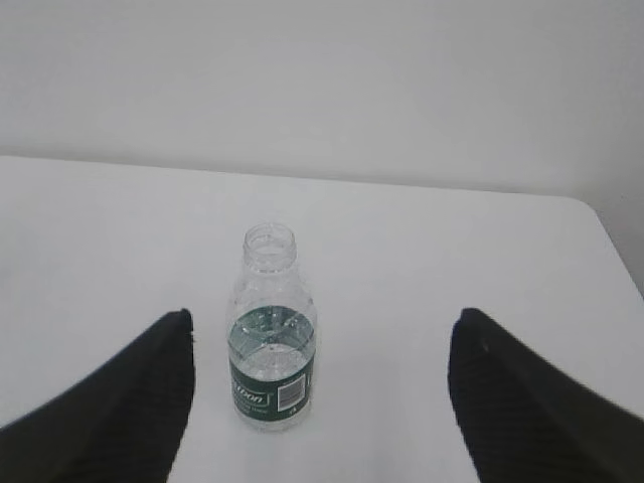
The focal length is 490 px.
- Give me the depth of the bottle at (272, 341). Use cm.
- 29.9 centimetres.
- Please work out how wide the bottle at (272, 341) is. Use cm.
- 5.5 centimetres.
